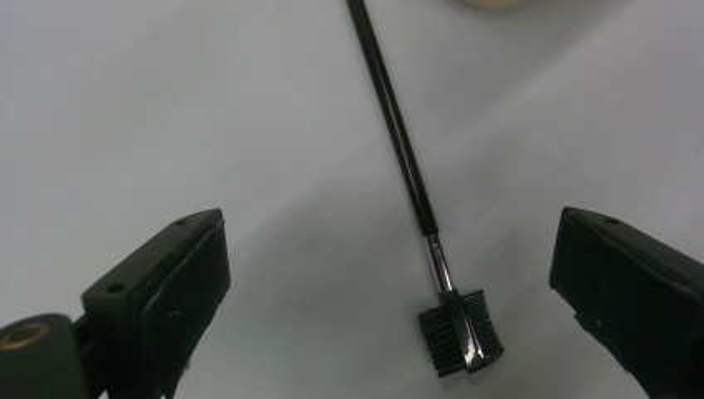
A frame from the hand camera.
the depth at the spot at pixel (605, 152)? In centimetres, please. Reply in plain English.
About 12.5 cm from the camera.
depth of the thin brush near (407, 167)
In centimetres, please. Reply in plain English.
It's about 12.7 cm away.
Find the depth of the spot at pixel (238, 381). In centimetres, please. Reply in plain English.
About 13.1 cm.
